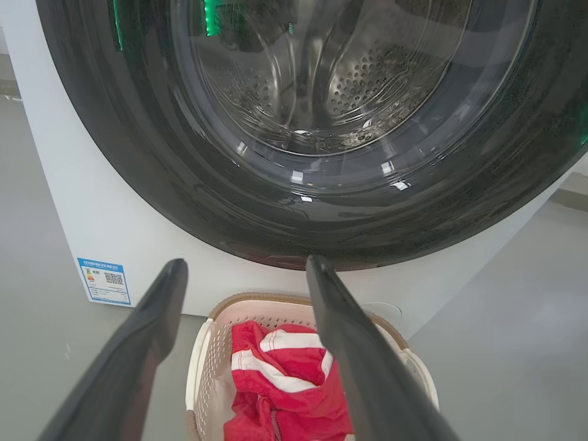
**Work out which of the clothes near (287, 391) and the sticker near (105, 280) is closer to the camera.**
clothes

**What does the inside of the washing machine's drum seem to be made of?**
Shiny perforated metal

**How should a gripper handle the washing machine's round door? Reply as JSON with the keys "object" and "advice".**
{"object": "washing machine door", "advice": "Hold it by the rim and swing it gently on its hinge without forcing it."}

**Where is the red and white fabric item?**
In the laundry basket

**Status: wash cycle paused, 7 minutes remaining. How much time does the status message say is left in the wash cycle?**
The status message says 7 minutes are left.

